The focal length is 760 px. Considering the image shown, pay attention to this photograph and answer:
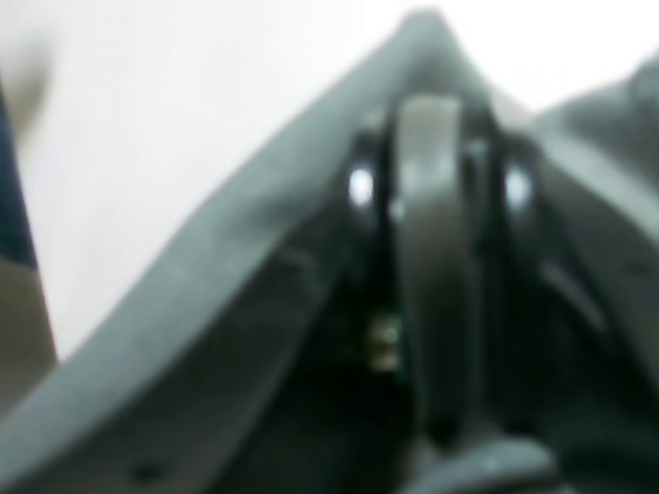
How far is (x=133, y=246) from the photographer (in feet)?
0.672

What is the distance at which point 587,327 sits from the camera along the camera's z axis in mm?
75

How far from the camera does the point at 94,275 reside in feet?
0.709

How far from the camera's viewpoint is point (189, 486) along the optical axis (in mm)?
57

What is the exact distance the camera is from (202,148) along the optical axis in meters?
0.191

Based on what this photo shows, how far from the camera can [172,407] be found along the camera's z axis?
6.6cm

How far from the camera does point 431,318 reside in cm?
9.4

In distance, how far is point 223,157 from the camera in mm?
185
